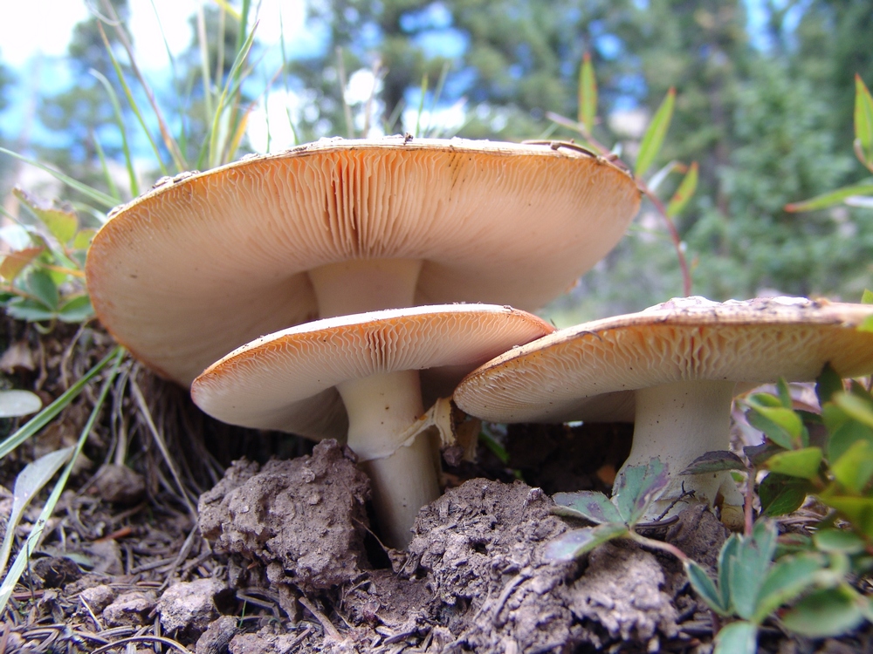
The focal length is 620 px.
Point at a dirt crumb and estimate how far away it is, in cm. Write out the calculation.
Location: (293, 517)
Edge pixels: (199, 508), (367, 522)
Size in the image = sqrt((367 - 199)^2 + (522 - 508)^2) = 169 px
Actual size ≈ 3.5 cm
Depth = focal length * actual size / size in the image = 620 * 3.5 / 169 = 12.8 cm
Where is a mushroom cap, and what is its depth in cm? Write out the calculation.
Location: (334, 215)
Edge pixels: (90, 281), (635, 189)
Size in the image = sqrt((635 - 90)^2 + (281 - 189)^2) = 553 px
Actual size ≈ 12.7 cm
Depth = focal length * actual size / size in the image = 620 * 12.7 / 553 = 14.2 cm
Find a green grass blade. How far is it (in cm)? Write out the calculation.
Location: (133, 100)
Edge pixels: (98, 23), (166, 173)
Size in the image = sqrt((166 - 98)^2 + (173 - 23)^2) = 165 px
Actual size ≈ 4.8 cm
Depth = focal length * actual size / size in the image = 620 * 4.8 / 165 = 18.0 cm
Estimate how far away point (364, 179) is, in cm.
12.6
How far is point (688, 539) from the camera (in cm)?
11.0
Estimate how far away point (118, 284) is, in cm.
14.9
